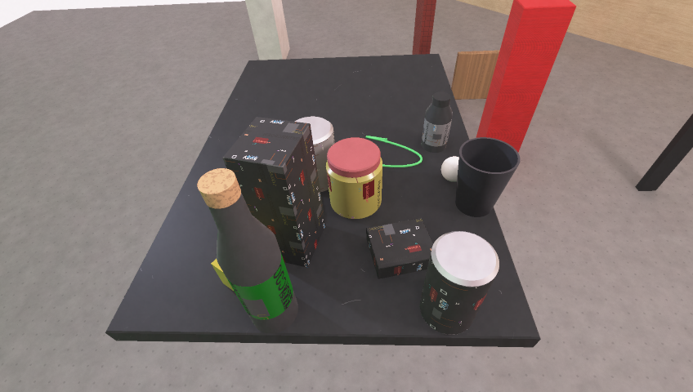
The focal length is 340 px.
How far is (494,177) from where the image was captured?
452mm

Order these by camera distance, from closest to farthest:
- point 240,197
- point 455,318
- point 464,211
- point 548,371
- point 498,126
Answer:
1. point 240,197
2. point 455,318
3. point 464,211
4. point 548,371
5. point 498,126

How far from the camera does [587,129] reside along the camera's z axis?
217.8 cm

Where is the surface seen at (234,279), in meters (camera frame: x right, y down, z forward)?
(-0.108, 0.081, 0.328)

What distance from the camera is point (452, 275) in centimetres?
32.5

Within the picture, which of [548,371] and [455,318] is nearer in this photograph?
[455,318]

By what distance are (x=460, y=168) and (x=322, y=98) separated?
1.408 ft

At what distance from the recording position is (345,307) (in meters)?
0.44

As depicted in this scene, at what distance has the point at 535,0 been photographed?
143.4cm

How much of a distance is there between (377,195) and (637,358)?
53.94 inches

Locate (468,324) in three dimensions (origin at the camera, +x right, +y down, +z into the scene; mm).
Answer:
(141, 148, 391)

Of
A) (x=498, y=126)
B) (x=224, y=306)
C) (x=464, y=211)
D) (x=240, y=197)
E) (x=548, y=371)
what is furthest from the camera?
(x=498, y=126)

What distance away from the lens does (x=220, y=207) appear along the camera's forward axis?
27.4 centimetres

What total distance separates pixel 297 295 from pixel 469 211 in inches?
11.20

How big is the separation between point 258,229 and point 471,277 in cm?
20.6

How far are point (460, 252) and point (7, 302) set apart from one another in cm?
206.1

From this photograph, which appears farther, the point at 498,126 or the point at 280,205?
the point at 498,126

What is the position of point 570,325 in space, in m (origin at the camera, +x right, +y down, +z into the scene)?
(0.875, 0.505, 1.326)

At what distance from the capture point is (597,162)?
195.7 centimetres

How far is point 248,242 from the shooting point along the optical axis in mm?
307

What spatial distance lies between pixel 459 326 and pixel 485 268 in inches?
3.79

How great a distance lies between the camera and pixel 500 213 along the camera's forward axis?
173.4cm
